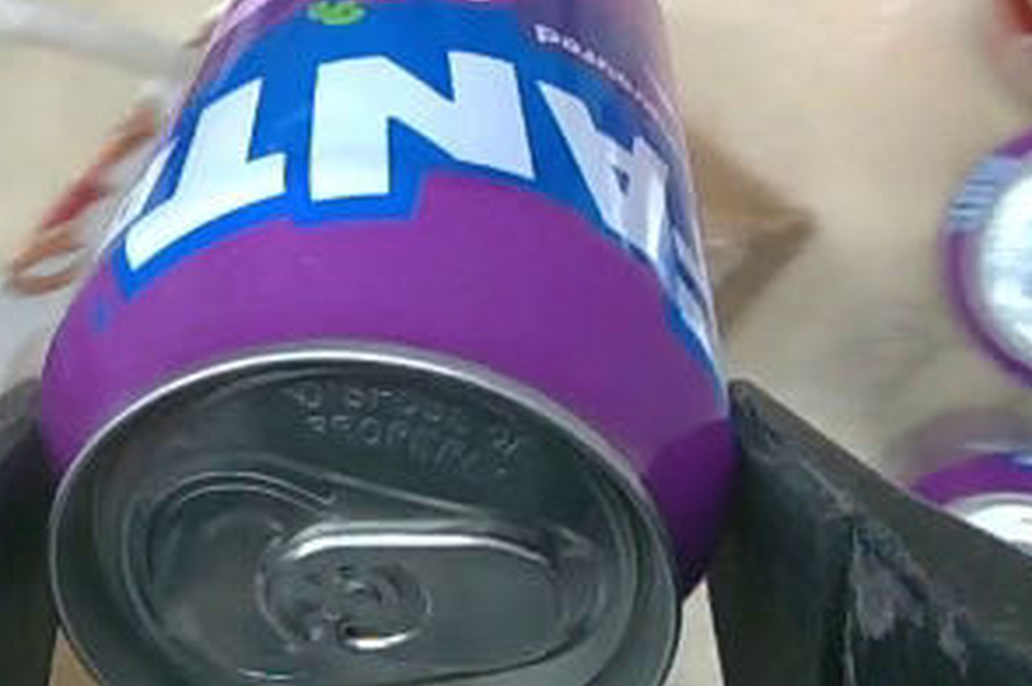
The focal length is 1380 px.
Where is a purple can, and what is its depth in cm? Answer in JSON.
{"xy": [390, 397], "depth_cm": 10.6}
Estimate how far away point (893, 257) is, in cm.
42.0
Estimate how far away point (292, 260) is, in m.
0.110
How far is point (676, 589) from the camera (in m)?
0.112
